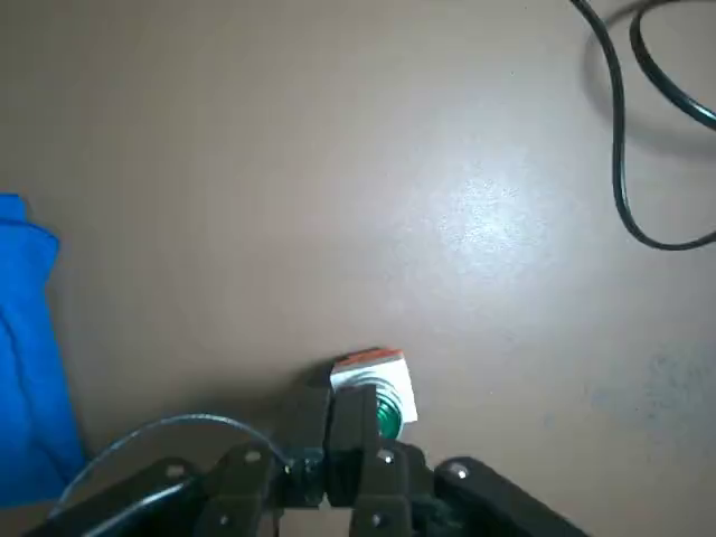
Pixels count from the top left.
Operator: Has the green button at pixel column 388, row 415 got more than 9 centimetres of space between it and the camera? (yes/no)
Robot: yes
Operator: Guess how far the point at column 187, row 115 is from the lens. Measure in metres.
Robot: The camera is 0.238 metres from the point at column 187, row 115.
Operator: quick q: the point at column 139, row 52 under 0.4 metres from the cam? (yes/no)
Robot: yes
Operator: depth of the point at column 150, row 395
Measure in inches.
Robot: It's about 10.1 inches away.
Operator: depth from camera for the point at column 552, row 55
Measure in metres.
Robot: Estimated at 0.229 metres.
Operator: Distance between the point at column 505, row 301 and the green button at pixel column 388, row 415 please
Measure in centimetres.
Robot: Roughly 10.0 centimetres.
